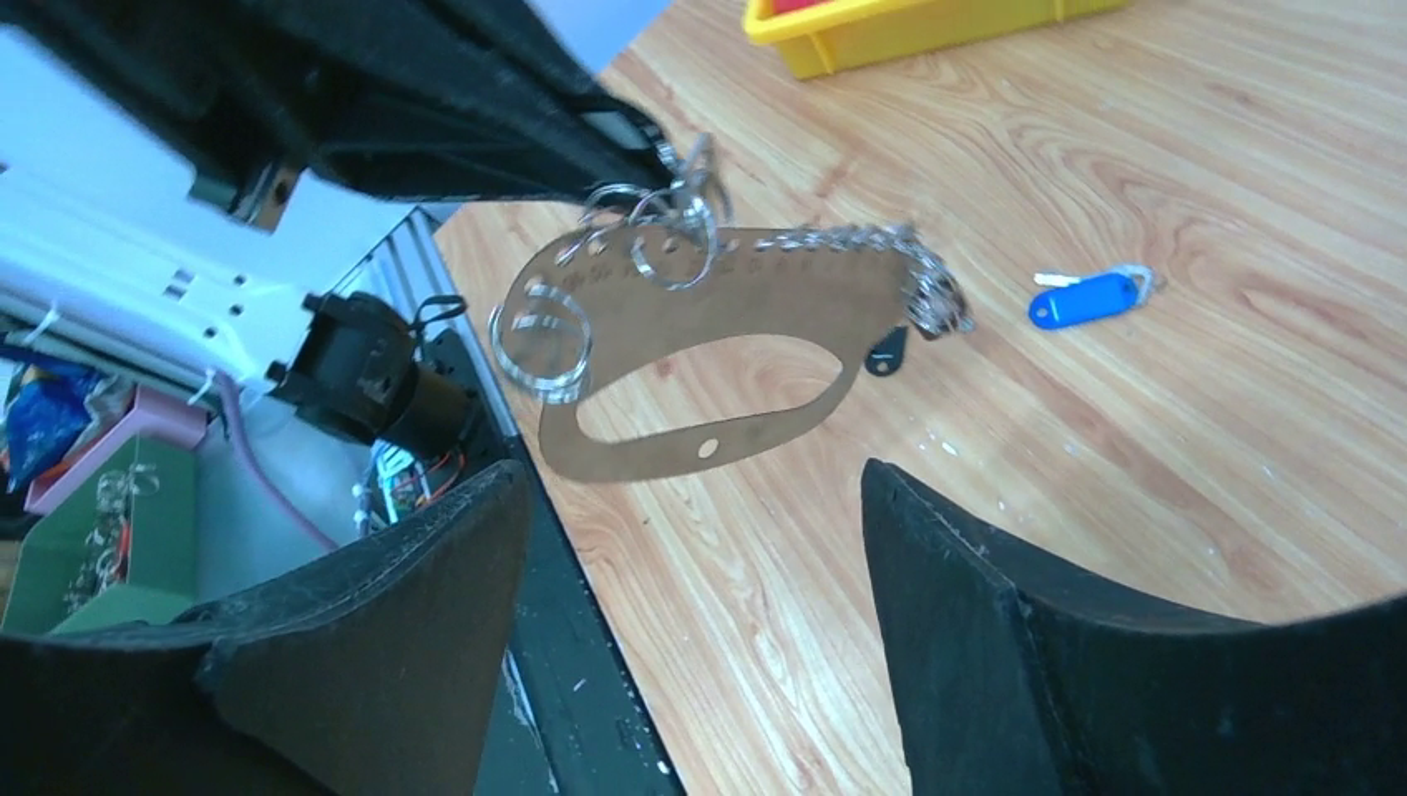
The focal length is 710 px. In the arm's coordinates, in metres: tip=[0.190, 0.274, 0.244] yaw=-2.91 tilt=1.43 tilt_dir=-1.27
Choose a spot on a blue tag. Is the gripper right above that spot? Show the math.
Blue tag: at (1100, 297)
Where the gripper would land: (923, 662)
Offset right in the picture ≈ 0.115 m
Offset up in the picture ≈ 0.159 m
Picture right, in the arm's axes = (cos(yaw), sin(yaw)) = (cos(-2.91), sin(-2.91)) = (-0.973, -0.230)
Picture up, in the arm's axes = (-sin(yaw), cos(yaw)) = (0.230, -0.973)
Move = offset right × picture right + offset up × picture up = 0.115 × (-0.973, -0.230) + 0.159 × (0.230, -0.973) = (-0.075, -0.181) m
Target = tip + move = (0.190, 0.274) + (-0.075, -0.181) = (0.115, 0.093) m
Distance to move = √((-0.075)² + (-0.181)²) = 0.196 m
Lined up (within 0.02 m)? 0.196 ≥ 0.02, so no
